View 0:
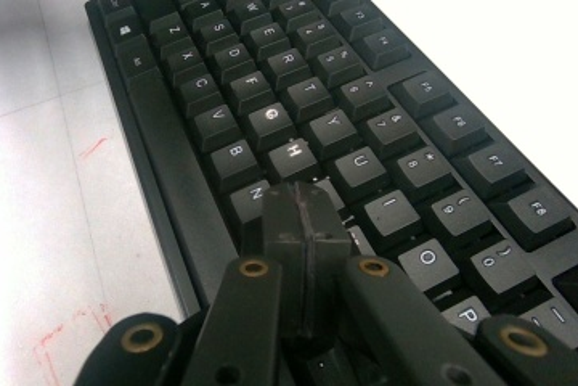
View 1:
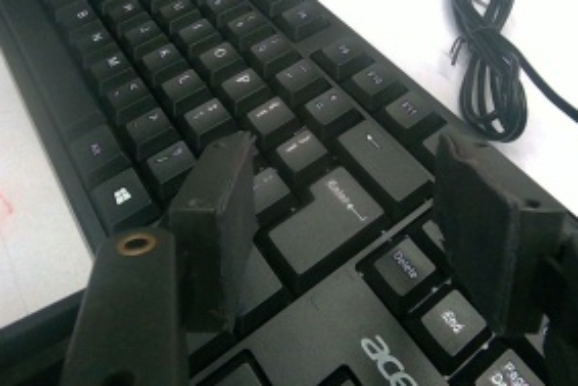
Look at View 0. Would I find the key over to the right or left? right
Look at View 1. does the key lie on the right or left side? right
